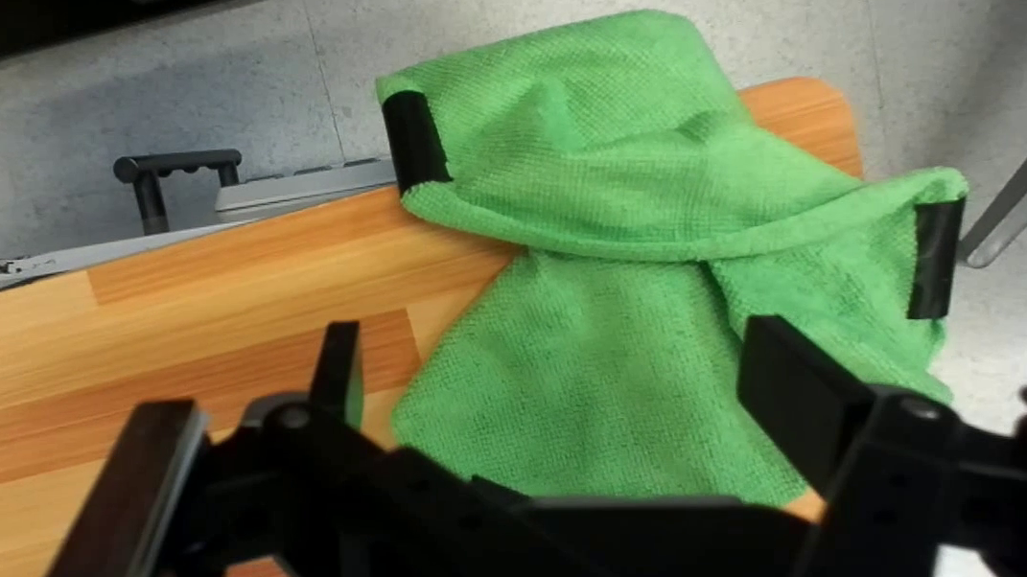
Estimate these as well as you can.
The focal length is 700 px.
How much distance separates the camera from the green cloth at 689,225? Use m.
It's about 0.251 meters away.
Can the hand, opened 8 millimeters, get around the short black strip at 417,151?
no
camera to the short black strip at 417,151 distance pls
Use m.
Estimated at 0.265 meters.
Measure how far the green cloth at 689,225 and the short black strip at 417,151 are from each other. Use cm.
The distance is about 10.3 centimeters.
